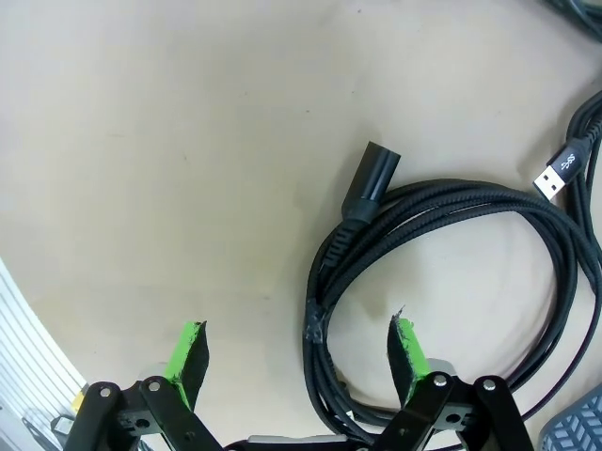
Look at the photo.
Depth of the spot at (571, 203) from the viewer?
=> 13.6 cm
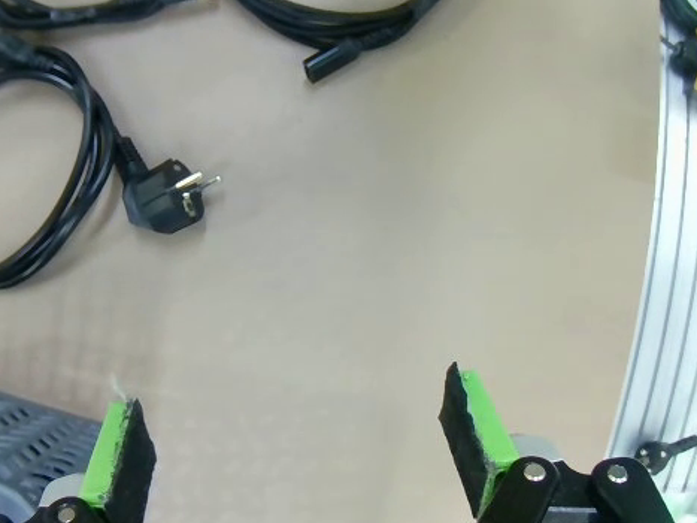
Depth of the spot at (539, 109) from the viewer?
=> 31.4 cm
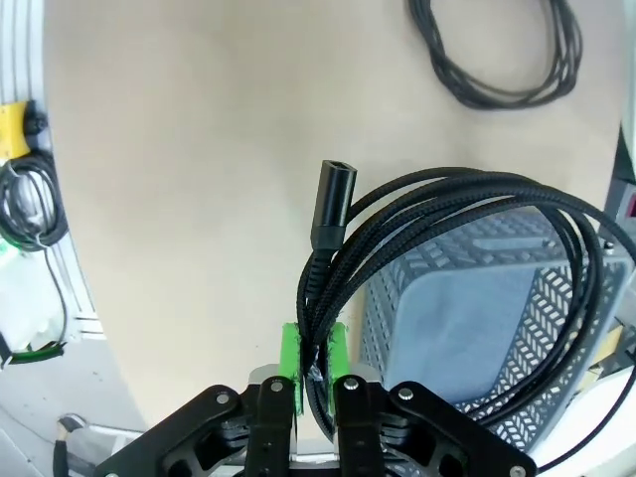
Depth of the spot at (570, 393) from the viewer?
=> 28.8 cm
